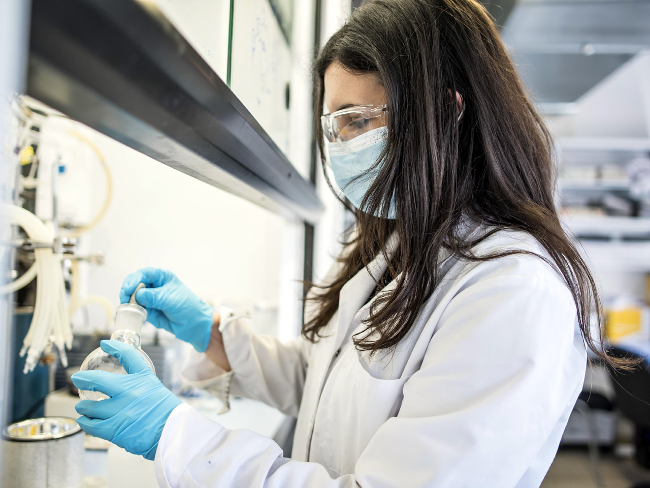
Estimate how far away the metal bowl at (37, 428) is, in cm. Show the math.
Opposite edges: (2, 433), (79, 425)
Real size ≈ 15.0 cm
Apparent size = √((79 - 2)² + (433 - 425)²) = 77 px
Focal length ≈ 440 px
Distance from the camera = focal length · real size / apparent size = 440 · 15.0 / 77 = 85.7 cm
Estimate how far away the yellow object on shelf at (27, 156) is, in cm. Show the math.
Opposite edges: (27, 145), (27, 164)
Real size ≈ 5.1 cm
Apparent size = 164 - 145 = 19 px
Distance from the camera = focal length · real size / apparent size = 440 · 5.1 / 19 = 118.1 cm
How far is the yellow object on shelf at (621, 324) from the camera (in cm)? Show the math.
Opposite edges: (605, 324), (641, 324)
Real size ≈ 28.9 cm
Apparent size = 641 - 605 = 36 px
Distance from the camera = focal length · real size / apparent size = 440 · 28.9 / 36 = 353.2 cm
